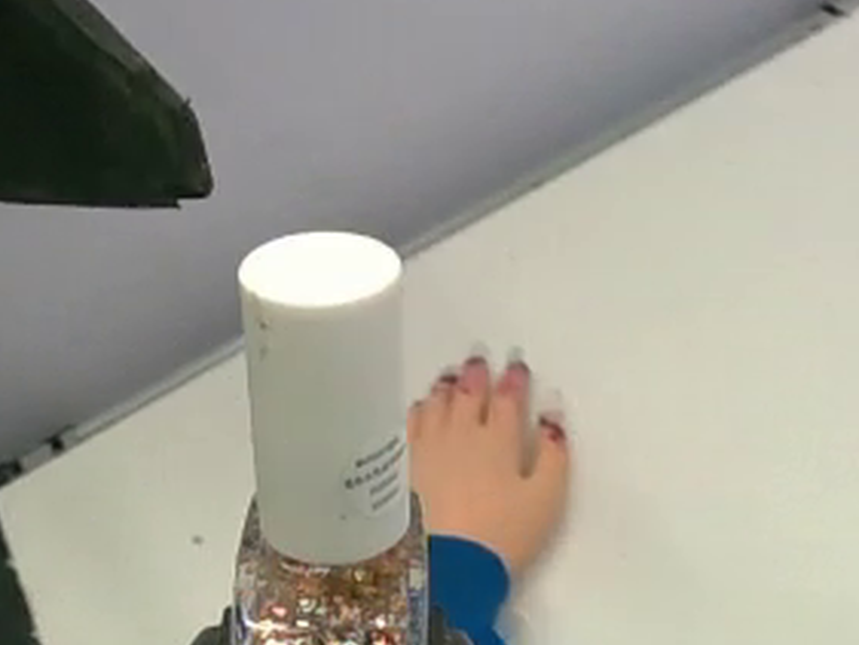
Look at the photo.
With scissors working down from the picture's top, which of the white cap at (316, 291) or the glitter polish bottle at (331, 585) do they reach first? Answer: the white cap
Trimming the image from the bottom edge upward, which of the glitter polish bottle at (331, 585) or the white cap at (316, 291) stays visible longer? Answer: the white cap
